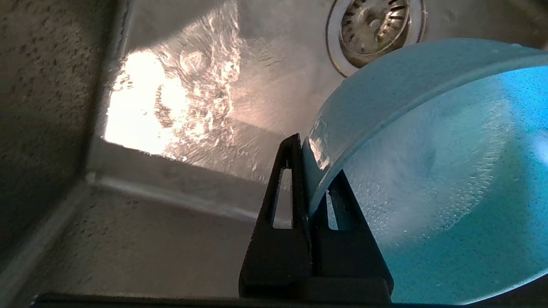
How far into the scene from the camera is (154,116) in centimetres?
27.7

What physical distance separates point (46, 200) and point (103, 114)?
9.0 centimetres

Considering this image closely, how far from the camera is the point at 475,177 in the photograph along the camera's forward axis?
0.170m

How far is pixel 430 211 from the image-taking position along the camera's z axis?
18.1 centimetres

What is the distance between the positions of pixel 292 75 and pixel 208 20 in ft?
0.310

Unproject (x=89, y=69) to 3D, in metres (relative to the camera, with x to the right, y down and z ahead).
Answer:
(-0.153, -0.072, 0.228)

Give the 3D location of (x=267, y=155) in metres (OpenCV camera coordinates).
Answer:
(-0.009, -0.002, 0.324)

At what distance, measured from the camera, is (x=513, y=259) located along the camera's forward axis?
0.155 m

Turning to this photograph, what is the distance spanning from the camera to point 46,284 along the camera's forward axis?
205 mm

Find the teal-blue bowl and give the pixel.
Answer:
[437,171]

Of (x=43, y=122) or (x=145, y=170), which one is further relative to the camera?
(x=145, y=170)

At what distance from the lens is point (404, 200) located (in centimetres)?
18.1

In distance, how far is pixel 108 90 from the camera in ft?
0.844

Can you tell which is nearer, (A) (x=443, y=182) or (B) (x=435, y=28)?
(A) (x=443, y=182)

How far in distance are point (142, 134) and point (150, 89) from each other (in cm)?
4.7

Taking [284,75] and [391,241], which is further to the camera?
[284,75]

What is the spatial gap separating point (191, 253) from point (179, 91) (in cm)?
15.7

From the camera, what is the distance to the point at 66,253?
0.227 meters
